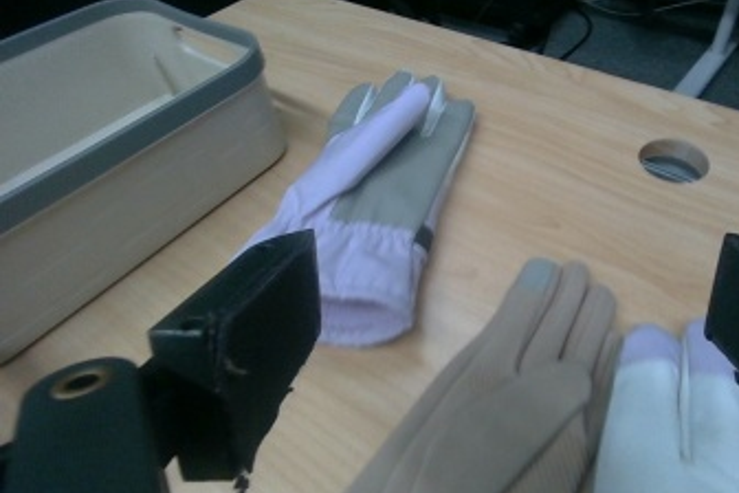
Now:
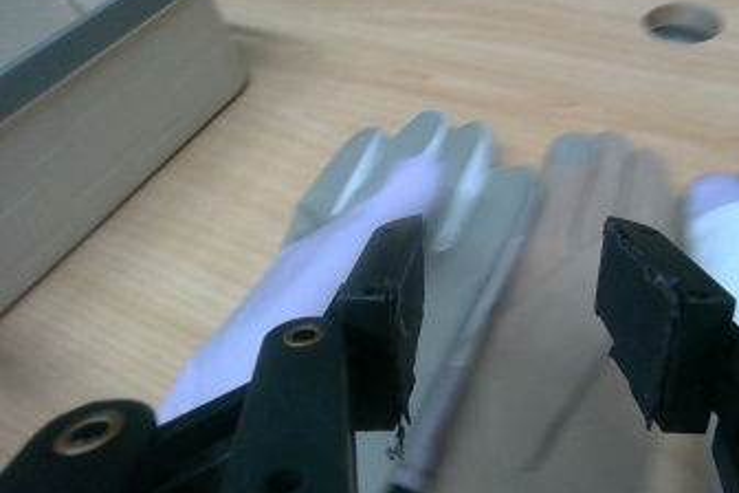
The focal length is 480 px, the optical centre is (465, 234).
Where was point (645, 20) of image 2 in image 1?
[639, 153]
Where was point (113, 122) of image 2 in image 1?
[164, 187]
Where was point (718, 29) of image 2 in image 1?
[704, 171]
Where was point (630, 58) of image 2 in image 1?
[617, 188]
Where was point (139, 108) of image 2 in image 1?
[188, 176]
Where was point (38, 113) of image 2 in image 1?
[108, 181]
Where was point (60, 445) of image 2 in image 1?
on the gripper
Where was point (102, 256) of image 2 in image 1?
[133, 295]
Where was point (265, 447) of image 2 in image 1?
on the gripper
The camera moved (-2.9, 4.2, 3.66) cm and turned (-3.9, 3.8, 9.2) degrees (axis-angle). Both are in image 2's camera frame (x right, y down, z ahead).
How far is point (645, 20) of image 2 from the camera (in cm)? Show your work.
In image 1: (639, 153)
Lens distortion: small
Without the rotation = (639, 153) rotated by (3.9, -3.8, -9.2) degrees = (589, 97)
Shift in y = 97 - 20 = 77 px
Pixels from centre = 97 - 234 = -137 px
Depth = (focal length * move down - pixels from centre * move ahead) / shift = (480 * 4.2 - (-137) * 3.66) / 77 = (2016 - (-501.42)) / 77 = 2517.42 / 77 = 32.7 cm
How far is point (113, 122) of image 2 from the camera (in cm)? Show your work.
In image 1: (164, 187)
Lens distortion: small
Without the rotation = (164, 187) rotated by (3.9, -3.8, -9.2) degrees = (109, 205)
Shift in y = 205 - 122 = 83 px
Pixels from centre = 205 - 234 = -29 px
Depth = (focal length * move down - pixels from centre * move ahead) / shift = (480 * 4.2 - (-29) * 3.66) / 83 = (2016 - (-106.14)) / 83 = 2122.14 / 83 = 25.6 cm
